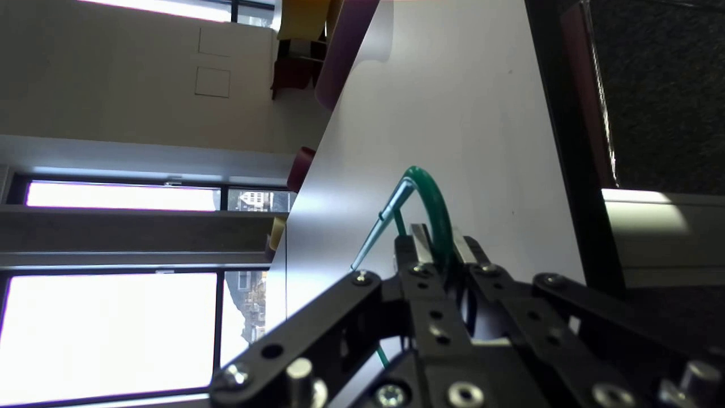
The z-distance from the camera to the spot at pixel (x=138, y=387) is 309.1 cm.
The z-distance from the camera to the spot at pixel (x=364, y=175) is 58.9 cm.
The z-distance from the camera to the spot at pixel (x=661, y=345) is 9.1 cm.
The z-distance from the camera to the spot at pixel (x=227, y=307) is 344.4 cm.
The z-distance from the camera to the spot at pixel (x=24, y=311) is 302.3 cm.
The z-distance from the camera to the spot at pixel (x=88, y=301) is 315.2 cm.
